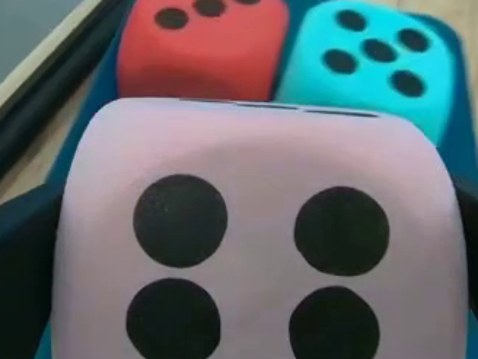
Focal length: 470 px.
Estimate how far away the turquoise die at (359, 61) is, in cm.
22.1
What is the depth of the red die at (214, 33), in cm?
23.2
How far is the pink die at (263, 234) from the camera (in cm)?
8.6
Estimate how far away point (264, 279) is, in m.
0.081
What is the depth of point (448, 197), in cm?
8.8
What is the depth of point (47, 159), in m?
0.270
